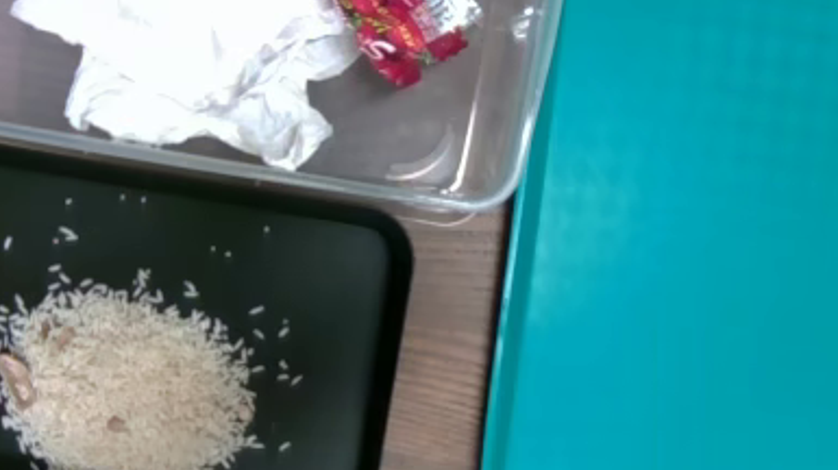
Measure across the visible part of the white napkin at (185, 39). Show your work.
True size ≈ 13.6 cm
Edges: (66, 39), (353, 39)
Size in pixels = 353 - 66 = 287 px
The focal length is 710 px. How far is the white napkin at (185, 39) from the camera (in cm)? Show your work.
Distance from the camera = focal length · true size / size in pixels = 710 · 13.6 / 287 = 33.6 cm
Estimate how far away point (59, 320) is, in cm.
36.1
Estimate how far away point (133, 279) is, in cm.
36.3
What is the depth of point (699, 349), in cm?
40.2
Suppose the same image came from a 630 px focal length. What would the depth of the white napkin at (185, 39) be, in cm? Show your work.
Distance from the camera = focal length · true size / size in pixels = 630 · 13.6 / 287 = 29.9 cm
